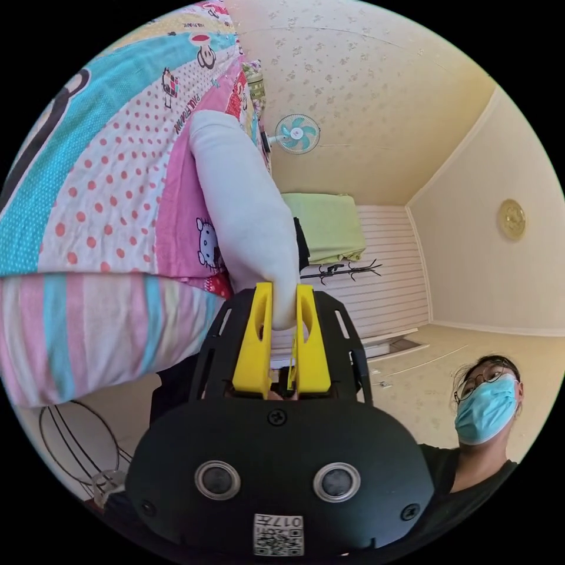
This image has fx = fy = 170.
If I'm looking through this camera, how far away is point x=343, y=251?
The camera is 8 ft from point x=343, y=251.
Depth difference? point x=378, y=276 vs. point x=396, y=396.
That's about 6 ft.
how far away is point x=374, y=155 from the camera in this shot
Roughly 5 ft from the viewpoint.
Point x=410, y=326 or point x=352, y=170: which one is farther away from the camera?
Point x=410, y=326, I'd say.
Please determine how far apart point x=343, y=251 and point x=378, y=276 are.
They're about 3 ft apart.
